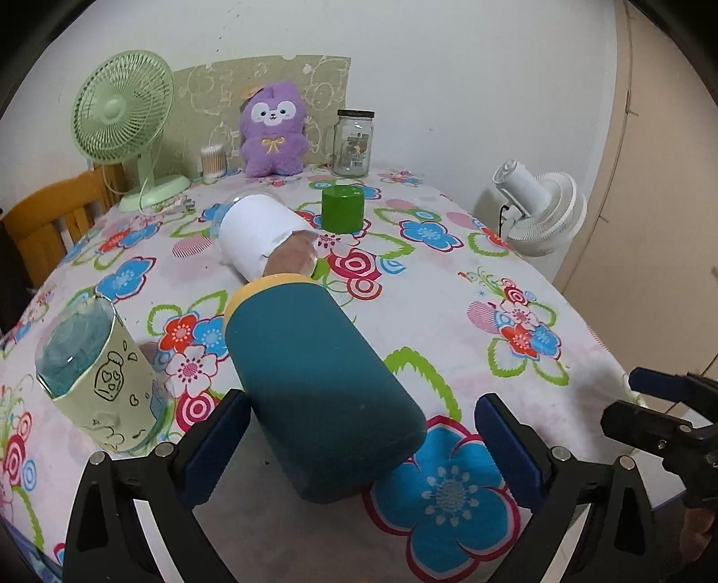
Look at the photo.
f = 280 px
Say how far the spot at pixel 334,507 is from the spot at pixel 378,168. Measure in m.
roughly 0.658m
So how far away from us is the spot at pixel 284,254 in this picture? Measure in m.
Somewhere near 0.194m.
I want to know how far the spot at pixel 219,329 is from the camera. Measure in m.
It's about 0.184m away.
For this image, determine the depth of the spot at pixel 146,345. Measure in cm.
I'd say 16.3cm.
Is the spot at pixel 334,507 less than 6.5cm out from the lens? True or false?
False.
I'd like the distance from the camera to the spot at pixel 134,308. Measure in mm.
Roughly 189mm.
